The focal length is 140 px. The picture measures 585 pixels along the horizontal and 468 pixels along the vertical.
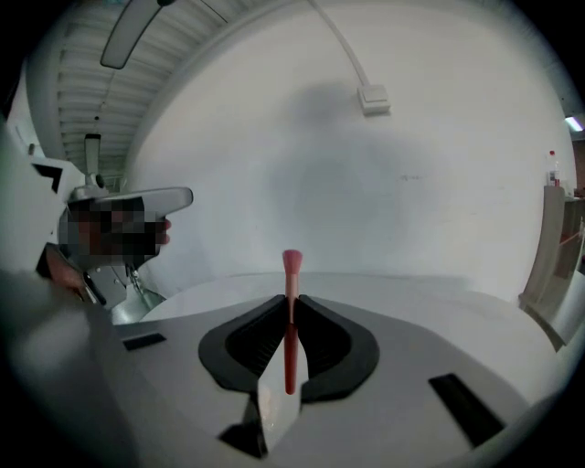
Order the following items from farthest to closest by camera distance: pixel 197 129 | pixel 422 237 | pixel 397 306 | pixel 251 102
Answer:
pixel 197 129, pixel 251 102, pixel 422 237, pixel 397 306

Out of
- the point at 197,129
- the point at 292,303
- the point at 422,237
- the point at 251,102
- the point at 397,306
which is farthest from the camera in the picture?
the point at 197,129

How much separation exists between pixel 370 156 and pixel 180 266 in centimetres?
149.6

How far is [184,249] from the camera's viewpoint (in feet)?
2.94

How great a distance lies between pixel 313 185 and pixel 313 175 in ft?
0.10

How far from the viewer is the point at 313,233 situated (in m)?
0.51

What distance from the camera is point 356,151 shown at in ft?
1.26

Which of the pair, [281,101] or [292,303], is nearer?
[292,303]

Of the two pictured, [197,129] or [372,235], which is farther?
[197,129]

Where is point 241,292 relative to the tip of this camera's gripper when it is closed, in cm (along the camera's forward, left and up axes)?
(41.2, 20.2, -20.4)

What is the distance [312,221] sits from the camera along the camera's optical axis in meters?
0.50

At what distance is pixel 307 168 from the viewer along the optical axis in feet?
1.48

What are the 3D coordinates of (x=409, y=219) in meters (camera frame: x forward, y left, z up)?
(0.377, -0.380, 0.033)

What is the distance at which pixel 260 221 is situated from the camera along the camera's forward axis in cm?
57.8

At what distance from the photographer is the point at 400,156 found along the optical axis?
0.34 meters

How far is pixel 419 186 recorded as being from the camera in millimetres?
341

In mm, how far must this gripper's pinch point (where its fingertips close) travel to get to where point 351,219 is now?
406

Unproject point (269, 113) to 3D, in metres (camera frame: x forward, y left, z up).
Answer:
(0.442, 0.093, 0.450)

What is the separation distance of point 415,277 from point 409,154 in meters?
0.44

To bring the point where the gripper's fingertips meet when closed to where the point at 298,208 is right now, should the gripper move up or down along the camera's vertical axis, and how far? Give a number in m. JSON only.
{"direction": "up", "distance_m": 0.130}

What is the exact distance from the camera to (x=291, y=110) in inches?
16.24

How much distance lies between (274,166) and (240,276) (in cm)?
53.3

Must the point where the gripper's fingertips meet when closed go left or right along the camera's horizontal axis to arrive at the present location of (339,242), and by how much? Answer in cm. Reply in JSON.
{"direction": "right", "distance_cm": 17.4}

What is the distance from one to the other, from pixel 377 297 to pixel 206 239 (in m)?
0.89

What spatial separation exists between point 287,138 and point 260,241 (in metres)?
0.43

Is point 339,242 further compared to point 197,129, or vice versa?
point 197,129

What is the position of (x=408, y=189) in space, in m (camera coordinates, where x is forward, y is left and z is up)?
(0.357, -0.364, 0.127)
